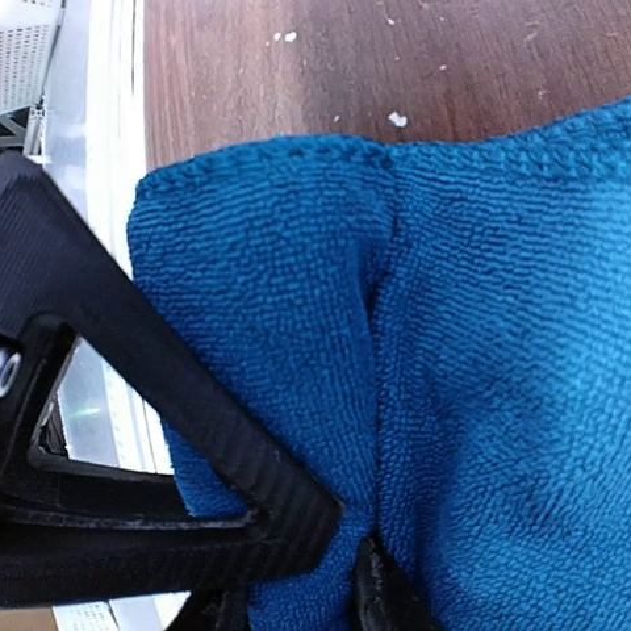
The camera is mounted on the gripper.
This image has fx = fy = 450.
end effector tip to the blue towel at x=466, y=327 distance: 0.063 m.
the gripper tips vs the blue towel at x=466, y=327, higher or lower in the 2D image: Lower.
